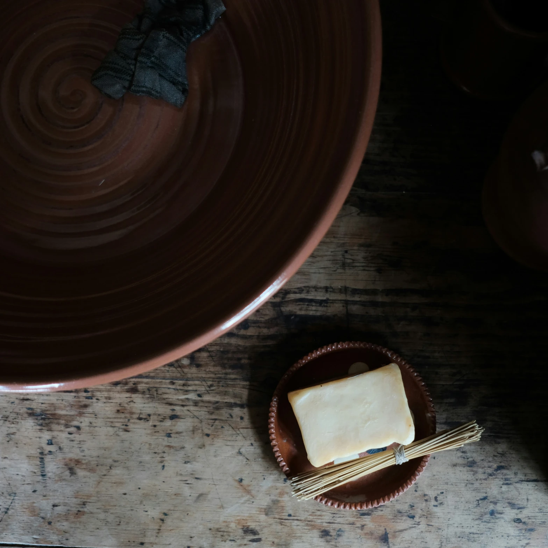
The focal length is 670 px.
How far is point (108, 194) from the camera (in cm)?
53.7
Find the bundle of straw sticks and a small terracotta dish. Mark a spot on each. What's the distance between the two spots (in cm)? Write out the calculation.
Bundle of straw sticks: pixel (380, 460), depth ~ 51.4 cm
Small terracotta dish: pixel (334, 370), depth ~ 53.5 cm
Difference across the image ~ 7.3 cm
Depth difference = 53.5 - 51.4 = 2.1 cm
Total distance = sqrt(difference across the image**2 + depth difference**2) = sqrt(7.3**2 + 2.1**2) = 7.6 cm
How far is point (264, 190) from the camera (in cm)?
47.8
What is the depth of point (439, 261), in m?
0.547
